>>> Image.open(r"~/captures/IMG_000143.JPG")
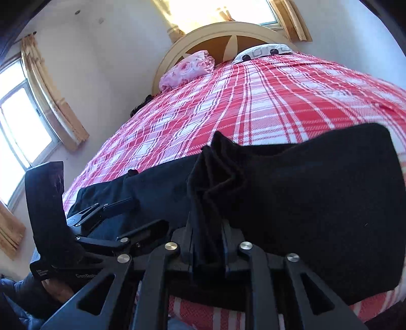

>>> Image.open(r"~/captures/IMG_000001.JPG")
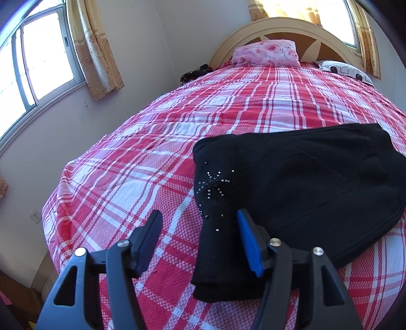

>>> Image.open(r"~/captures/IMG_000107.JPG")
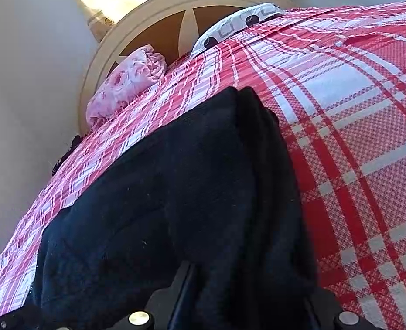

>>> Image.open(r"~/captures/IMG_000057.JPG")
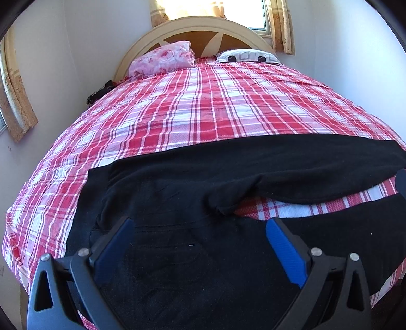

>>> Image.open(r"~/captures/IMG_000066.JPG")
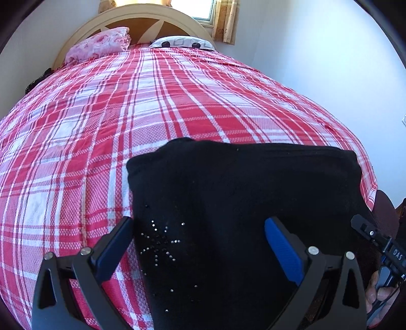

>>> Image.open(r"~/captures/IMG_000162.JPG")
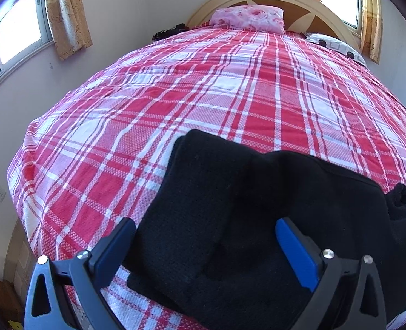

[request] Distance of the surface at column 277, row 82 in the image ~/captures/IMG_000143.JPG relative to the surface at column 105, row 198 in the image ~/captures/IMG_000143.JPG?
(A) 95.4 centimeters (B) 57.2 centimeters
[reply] B
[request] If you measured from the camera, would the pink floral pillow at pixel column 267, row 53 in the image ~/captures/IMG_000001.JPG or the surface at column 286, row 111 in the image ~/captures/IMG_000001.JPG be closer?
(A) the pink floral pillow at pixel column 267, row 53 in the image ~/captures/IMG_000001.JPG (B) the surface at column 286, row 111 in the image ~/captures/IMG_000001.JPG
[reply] B
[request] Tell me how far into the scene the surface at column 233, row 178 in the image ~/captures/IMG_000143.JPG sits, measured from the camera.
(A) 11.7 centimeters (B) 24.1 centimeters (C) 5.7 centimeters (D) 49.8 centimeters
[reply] A
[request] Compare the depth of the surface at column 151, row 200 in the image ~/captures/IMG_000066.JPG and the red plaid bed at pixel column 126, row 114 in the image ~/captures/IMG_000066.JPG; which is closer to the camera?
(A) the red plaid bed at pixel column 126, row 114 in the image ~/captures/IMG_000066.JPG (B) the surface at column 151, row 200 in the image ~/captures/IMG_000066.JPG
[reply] B
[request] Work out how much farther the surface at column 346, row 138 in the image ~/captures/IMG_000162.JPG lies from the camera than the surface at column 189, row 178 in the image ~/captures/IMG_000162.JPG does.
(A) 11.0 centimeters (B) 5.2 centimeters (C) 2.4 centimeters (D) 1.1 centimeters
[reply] B
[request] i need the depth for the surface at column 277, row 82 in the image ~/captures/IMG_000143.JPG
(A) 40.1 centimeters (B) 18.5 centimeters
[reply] A
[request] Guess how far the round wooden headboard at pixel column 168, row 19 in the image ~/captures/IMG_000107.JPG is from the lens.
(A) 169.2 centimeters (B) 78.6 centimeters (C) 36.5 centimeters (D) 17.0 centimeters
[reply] A
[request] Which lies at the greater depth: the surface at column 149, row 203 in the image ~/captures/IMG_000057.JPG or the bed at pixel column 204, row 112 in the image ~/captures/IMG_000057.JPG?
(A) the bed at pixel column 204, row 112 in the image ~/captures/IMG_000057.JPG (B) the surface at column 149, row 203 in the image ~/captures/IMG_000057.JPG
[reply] A
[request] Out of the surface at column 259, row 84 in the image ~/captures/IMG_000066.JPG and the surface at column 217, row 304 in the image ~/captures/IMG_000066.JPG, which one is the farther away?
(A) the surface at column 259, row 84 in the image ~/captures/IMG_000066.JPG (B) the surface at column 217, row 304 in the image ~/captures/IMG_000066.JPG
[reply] A
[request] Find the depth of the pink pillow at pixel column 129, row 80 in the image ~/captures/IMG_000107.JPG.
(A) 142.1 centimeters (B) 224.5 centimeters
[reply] A
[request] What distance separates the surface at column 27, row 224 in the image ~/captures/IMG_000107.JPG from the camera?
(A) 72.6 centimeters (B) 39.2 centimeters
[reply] A
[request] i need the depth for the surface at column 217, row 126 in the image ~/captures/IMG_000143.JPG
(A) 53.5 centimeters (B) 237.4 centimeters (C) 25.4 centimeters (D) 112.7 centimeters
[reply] C
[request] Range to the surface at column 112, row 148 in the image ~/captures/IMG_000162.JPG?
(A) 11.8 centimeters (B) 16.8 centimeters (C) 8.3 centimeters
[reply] B
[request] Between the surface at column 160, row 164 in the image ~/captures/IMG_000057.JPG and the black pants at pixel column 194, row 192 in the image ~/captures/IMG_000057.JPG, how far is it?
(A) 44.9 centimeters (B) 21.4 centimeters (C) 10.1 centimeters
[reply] C
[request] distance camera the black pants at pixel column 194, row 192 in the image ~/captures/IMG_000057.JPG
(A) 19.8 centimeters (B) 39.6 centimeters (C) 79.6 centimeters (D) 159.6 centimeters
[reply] A
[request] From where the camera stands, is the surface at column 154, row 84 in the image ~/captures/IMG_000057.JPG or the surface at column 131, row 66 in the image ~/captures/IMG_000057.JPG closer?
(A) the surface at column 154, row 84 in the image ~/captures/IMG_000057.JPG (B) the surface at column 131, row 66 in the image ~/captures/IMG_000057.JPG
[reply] A
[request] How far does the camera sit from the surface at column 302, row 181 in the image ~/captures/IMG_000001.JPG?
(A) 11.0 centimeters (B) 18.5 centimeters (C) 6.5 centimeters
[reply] A
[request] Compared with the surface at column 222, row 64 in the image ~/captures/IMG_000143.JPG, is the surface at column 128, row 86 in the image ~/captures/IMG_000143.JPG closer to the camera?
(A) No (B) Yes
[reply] A
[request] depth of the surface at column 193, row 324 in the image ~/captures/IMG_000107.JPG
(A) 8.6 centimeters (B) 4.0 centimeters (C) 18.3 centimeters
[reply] A
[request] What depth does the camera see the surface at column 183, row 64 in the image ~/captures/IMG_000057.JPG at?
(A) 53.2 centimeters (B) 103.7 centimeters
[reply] B
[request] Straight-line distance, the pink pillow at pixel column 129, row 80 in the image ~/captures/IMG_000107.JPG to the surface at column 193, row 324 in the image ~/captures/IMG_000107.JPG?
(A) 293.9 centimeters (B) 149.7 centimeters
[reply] B
